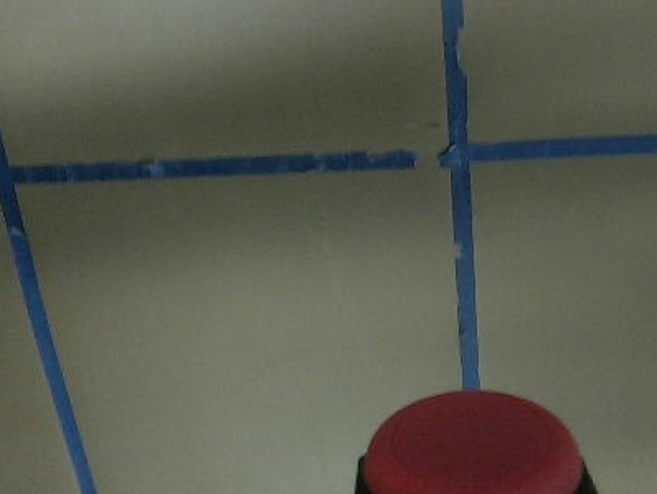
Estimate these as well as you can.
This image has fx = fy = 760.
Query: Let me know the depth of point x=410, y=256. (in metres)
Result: The camera is 0.397 metres from point x=410, y=256.
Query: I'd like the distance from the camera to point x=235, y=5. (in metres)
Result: I'd estimate 0.361 metres.
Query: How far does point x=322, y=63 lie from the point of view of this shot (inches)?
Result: 14.4 inches.
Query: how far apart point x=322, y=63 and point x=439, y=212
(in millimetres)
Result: ~94 millimetres
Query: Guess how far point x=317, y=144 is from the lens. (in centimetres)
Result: About 38.1 centimetres.
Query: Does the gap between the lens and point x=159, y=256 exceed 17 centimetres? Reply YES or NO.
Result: YES
